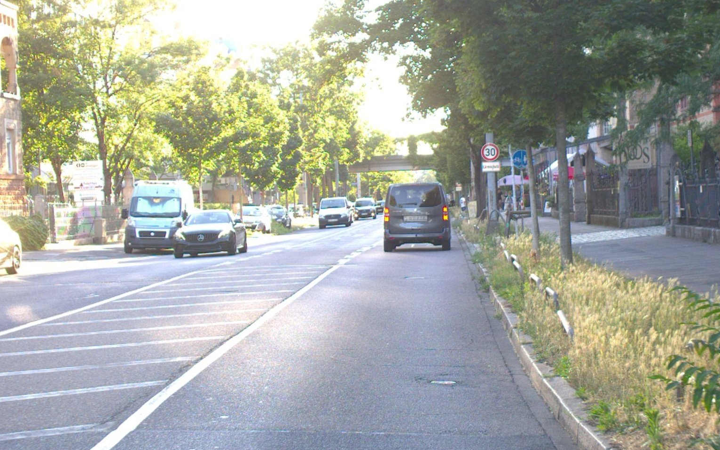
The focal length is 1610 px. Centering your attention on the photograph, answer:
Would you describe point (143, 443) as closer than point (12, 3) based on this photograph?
Yes

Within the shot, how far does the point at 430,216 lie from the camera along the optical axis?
43.5 m

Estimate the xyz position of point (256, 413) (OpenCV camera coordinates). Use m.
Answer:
(-0.75, 1.36, 11.67)

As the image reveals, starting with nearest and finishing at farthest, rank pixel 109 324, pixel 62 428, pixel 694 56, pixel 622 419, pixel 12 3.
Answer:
1. pixel 622 419
2. pixel 62 428
3. pixel 109 324
4. pixel 694 56
5. pixel 12 3

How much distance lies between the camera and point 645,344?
13777 mm

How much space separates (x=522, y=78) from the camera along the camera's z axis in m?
21.5

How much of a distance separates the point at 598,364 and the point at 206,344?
18.6 ft

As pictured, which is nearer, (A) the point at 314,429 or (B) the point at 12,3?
(A) the point at 314,429

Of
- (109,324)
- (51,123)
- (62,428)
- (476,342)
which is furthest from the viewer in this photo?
(51,123)

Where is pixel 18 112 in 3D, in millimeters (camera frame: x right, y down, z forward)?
(-14402, -4742, 67937)

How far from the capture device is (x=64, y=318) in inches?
829

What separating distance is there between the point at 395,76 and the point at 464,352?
44373mm

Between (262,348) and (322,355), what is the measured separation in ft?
3.14

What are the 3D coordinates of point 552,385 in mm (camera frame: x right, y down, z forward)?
(1547, 1285, 12953)

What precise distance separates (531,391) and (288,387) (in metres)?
2.01

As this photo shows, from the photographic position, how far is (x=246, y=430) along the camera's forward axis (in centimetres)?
1081

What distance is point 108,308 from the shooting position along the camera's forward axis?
22786mm

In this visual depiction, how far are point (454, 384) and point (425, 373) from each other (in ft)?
2.42

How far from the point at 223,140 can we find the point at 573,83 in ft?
157

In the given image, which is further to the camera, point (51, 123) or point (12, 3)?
point (51, 123)

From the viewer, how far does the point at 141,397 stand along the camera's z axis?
41.0 feet

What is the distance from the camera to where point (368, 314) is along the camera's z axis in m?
21.0

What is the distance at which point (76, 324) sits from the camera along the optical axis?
65.7ft
